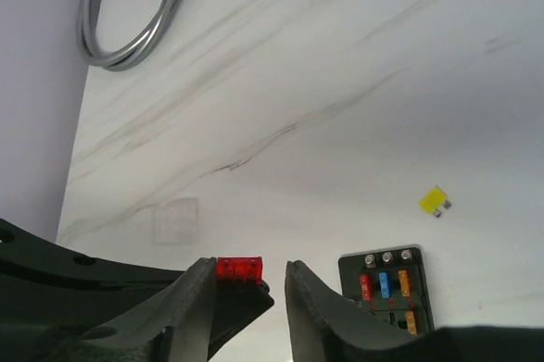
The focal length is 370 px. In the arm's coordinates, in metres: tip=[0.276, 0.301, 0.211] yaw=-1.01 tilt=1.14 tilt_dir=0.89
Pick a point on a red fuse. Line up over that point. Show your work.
Red fuse: at (239, 268)
Going straight down, the gripper lands at: (249, 268)
Gap right in the image ≈ -0.004 m
Gap up in the image ≈ 0.000 m
Image right, in the arm's axes = (cos(yaw), sin(yaw)) = (cos(-1.01), sin(-1.01)) = (0.532, -0.847)
Image up, in the arm's axes = (-sin(yaw), cos(yaw)) = (0.847, 0.532)
Move = gap right · image right + gap up · image up = -0.004 · (0.532, -0.847) + 0.000 · (0.847, 0.532) = (-0.002, 0.003) m
Target = tip + move = (0.276, 0.301) + (-0.002, 0.003) = (0.274, 0.304) m
Distance to move = √((-0.002)² + 0.003²) = 0.004 m
Already lined up (within 0.02 m)? 0.004 < 0.02, so yes
